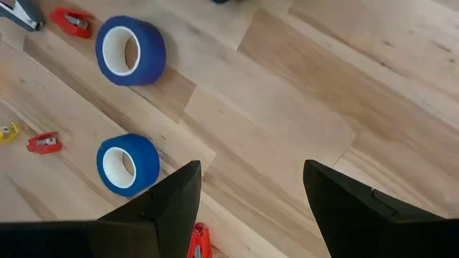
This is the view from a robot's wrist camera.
The deep blue tape roll at pixel (122, 28) sideways from the fingers: how far?
Answer:
Left by 107 mm
If the hand keeps moving straight where it points, how far until the fingertips are level with the deep blue tape roll at pixel (122, 28)?
Answer:
121 mm
Tell me whether the deep blue tape roll at pixel (122, 28) is above or below the gripper axis in the wrist view, and how far.
Answer:
Up by 68 mm
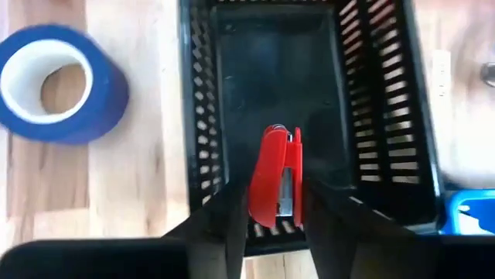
The deep blue tape roll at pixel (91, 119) sideways from the fingers: how far?
Answer:
Left by 93 mm
If the hand keeps moving straight where it points, how far until the fingertips are level with the black basket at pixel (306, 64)?
Answer:
74 mm
Tell me whether the deep blue tape roll is above or below the gripper axis in the wrist view, and how far.
Answer:
Up by 21 mm
